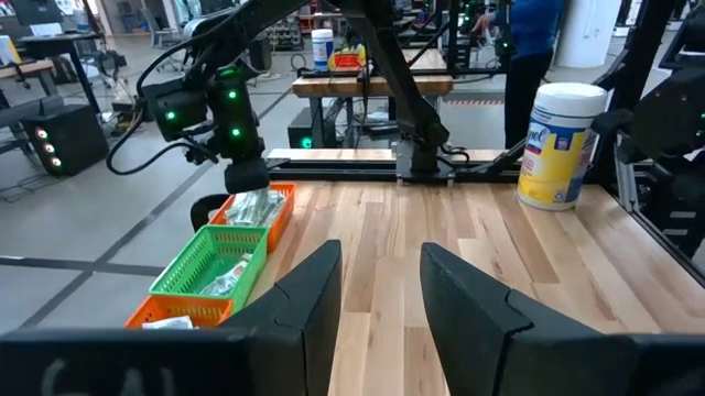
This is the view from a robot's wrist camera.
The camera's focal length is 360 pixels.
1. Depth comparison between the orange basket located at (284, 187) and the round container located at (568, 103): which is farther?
The orange basket.
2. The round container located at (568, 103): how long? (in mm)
217 millimetres.
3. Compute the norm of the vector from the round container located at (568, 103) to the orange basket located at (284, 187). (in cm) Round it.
50 centimetres.
